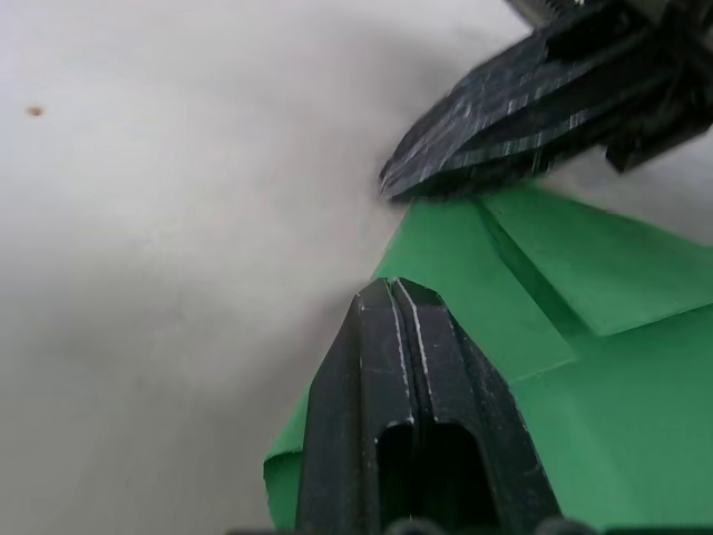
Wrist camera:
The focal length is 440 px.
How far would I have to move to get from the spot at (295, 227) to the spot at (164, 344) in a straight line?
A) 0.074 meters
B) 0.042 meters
B)
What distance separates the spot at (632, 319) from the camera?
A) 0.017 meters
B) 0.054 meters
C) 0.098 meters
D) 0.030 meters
C)
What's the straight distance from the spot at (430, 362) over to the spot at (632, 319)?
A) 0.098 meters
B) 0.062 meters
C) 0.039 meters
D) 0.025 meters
B)
